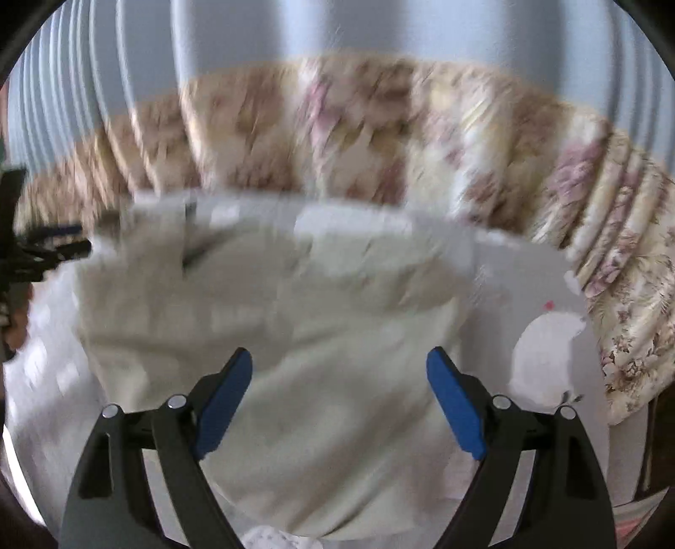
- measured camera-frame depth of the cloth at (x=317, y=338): 0.238 meters
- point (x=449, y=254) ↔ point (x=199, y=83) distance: 0.519 meters
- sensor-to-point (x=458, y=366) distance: 0.218 meters
